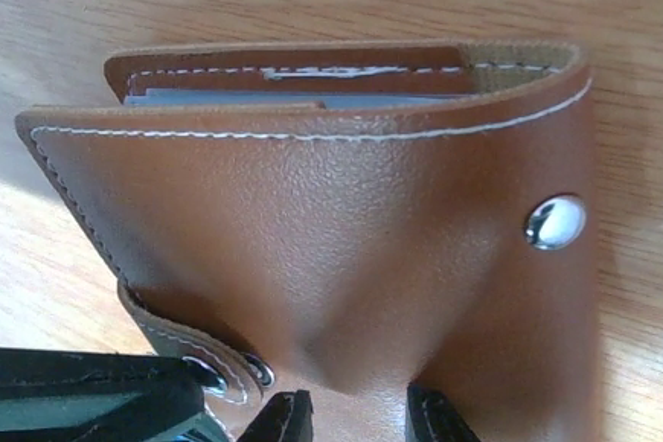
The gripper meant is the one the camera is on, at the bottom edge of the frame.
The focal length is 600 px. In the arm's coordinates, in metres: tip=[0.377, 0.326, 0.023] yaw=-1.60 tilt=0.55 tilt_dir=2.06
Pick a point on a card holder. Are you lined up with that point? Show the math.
Card holder: pixel (293, 237)
Where the gripper would land: (366, 409)
Offset right in the image ~ -0.009 m
Offset up in the image ~ 0.037 m
Image right, in the arm's axes = (cos(yaw), sin(yaw)) = (cos(-1.60), sin(-1.60)) = (-0.029, -1.000)
Image up, in the arm's axes = (-sin(yaw), cos(yaw)) = (1.000, -0.029)
Move = offset right * image right + offset up * image up = -0.009 * (-0.029, -1.000) + 0.037 * (1.000, -0.029) = (0.037, 0.008) m
Target = tip + move = (0.377, 0.326) + (0.037, 0.008) = (0.414, 0.334) m
Length of the move = sqrt(0.037**2 + 0.008**2) = 0.038 m
Lined up (within 0.02 m)? 0.038 >= 0.02, so no
